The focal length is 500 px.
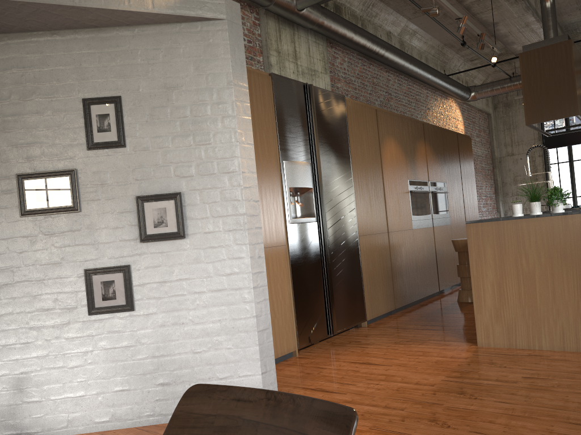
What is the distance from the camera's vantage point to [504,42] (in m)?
9.93

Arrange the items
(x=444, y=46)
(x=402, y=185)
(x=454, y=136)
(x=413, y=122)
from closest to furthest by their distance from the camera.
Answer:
1. (x=402, y=185)
2. (x=413, y=122)
3. (x=454, y=136)
4. (x=444, y=46)

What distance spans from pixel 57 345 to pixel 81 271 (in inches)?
22.2

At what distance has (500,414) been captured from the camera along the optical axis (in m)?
3.26

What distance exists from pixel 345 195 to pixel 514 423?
3.72 metres

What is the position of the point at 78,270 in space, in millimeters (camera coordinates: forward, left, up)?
(3669, 1546, -269)

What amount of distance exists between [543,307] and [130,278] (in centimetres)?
366

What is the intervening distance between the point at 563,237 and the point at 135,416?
3.91 metres

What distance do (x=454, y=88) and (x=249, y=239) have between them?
30.7ft

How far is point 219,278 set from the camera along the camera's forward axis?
375cm

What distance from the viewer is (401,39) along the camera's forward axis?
33.5 feet

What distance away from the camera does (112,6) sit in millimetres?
3439

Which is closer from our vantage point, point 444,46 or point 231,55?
point 231,55

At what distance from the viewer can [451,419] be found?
10.7 feet

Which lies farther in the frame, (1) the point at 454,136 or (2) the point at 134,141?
(1) the point at 454,136

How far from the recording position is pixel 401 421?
130 inches

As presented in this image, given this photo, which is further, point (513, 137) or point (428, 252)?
point (513, 137)

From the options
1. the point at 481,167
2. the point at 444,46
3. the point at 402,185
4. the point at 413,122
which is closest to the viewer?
the point at 402,185

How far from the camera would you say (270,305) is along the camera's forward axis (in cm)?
505

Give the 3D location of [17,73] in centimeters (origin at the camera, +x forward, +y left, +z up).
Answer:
(365, 198, 116)

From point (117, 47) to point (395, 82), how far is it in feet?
24.4

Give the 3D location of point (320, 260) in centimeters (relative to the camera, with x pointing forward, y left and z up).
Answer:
(579, -34, -31)

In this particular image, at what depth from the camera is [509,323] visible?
4840mm
